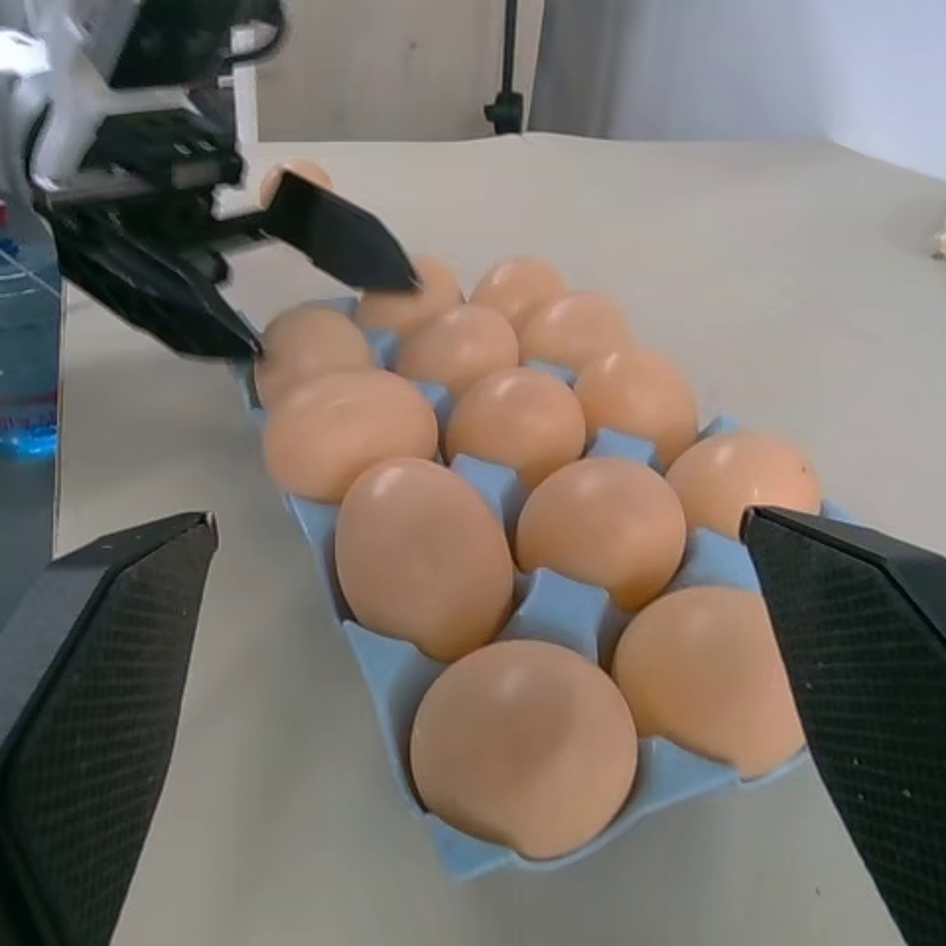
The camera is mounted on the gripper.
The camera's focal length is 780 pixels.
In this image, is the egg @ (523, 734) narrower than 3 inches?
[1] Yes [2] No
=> [1]
